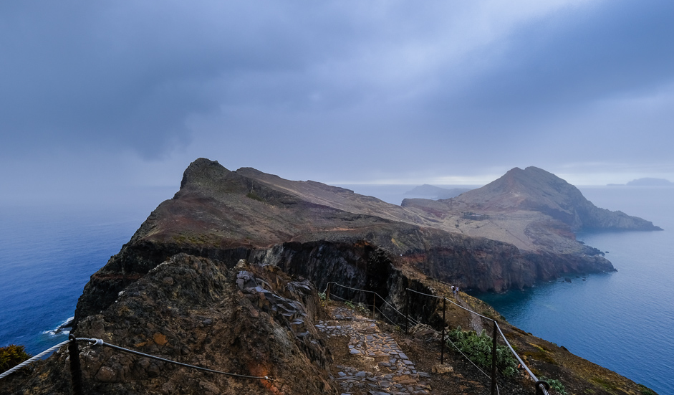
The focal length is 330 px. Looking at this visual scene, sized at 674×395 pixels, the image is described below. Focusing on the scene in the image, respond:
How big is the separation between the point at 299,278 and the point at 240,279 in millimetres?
5471

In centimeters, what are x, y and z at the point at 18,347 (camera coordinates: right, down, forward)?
(-1052, 499, 1022)

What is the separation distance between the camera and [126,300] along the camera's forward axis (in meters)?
6.25

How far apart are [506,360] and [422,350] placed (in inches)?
97.2

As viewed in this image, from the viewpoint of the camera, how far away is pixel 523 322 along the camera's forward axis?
52294 millimetres

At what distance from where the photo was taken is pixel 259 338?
630 centimetres

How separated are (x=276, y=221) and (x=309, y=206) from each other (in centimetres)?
1139

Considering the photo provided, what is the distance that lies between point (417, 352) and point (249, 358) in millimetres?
6255

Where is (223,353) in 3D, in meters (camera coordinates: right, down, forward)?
(-2.21, 3.04, 6.13)

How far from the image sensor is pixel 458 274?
64709 millimetres

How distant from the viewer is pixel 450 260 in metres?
64.2

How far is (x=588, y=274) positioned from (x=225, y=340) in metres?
98.1

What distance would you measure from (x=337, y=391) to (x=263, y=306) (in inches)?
105

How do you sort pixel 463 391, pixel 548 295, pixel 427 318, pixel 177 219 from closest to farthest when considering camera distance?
pixel 463 391 < pixel 427 318 < pixel 177 219 < pixel 548 295

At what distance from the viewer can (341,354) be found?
9684 mm

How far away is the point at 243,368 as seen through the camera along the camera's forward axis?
588 cm

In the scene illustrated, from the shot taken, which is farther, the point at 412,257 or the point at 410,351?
the point at 412,257

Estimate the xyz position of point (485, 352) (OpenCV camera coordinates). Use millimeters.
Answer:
(4364, 4604, 9550)

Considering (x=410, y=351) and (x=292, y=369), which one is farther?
(x=410, y=351)

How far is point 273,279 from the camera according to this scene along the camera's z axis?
1145cm

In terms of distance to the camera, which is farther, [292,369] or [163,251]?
[163,251]

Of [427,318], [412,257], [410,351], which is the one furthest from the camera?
[412,257]

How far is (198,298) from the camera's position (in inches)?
313
